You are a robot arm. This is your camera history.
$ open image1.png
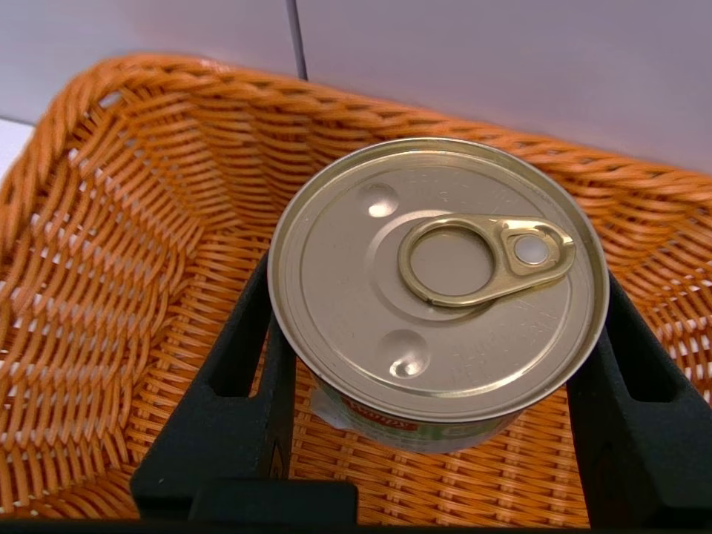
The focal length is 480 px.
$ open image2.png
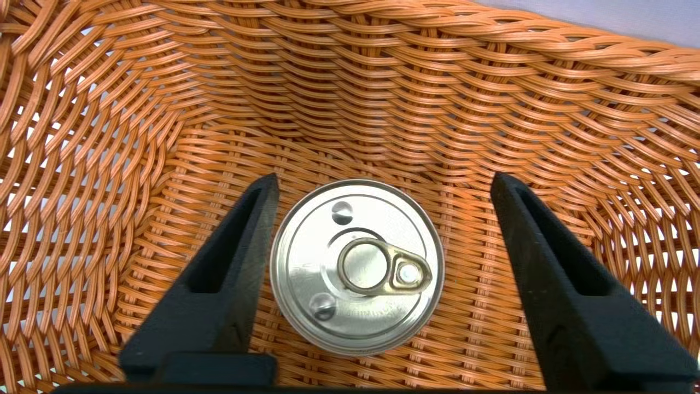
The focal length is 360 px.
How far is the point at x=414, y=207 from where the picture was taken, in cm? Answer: Roughly 14.4 cm.
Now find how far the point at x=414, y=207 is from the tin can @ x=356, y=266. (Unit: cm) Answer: Just about 3.3 cm.
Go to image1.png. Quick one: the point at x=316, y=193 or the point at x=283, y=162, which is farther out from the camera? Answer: That would be the point at x=283, y=162.
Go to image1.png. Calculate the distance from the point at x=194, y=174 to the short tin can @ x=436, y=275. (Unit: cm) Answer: Approximately 16.4 cm.
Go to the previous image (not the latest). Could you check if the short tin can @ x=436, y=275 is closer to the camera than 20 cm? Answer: Yep
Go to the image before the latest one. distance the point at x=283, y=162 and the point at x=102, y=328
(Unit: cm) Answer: I'd say 10.3 cm.
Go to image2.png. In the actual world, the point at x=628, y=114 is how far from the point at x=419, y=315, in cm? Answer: Somewhere around 10.9 cm.
